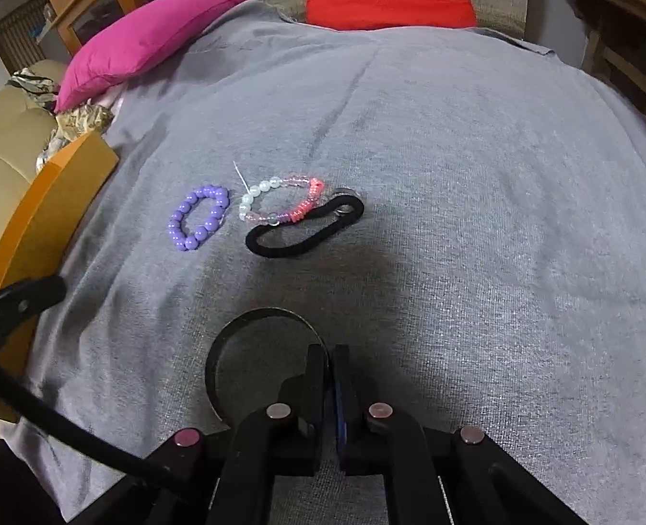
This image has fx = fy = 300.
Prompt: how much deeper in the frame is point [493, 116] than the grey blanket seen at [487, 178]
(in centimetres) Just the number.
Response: 3.6

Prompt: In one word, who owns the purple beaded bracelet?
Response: Unknown

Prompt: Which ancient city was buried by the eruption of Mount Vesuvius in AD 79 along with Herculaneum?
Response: Pompeii

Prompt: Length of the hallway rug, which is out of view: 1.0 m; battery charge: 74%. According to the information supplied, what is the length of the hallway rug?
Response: 1.0 m

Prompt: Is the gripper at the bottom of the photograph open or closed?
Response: The gripper is closed or very nearly closed.

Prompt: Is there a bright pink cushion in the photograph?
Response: Yes, there is.

